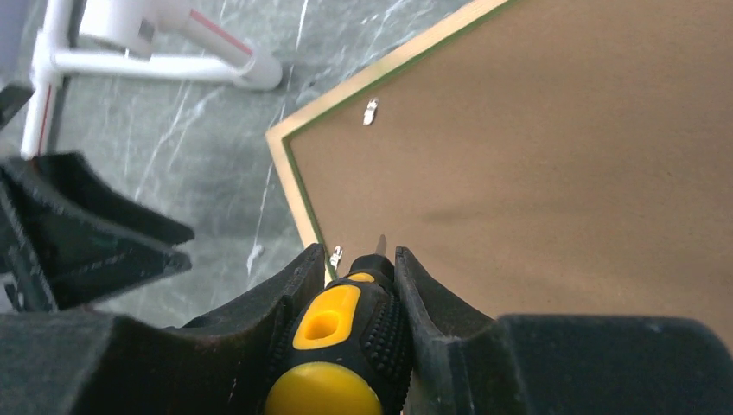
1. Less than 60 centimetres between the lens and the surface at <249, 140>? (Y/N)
Y
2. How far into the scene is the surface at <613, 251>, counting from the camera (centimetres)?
24.9 centimetres
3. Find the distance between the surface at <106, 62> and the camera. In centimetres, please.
44.3 centimetres
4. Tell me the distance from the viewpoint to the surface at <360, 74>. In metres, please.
0.322 metres
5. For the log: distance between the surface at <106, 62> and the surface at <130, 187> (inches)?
5.9 inches
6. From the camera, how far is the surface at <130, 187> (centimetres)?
44.8 centimetres
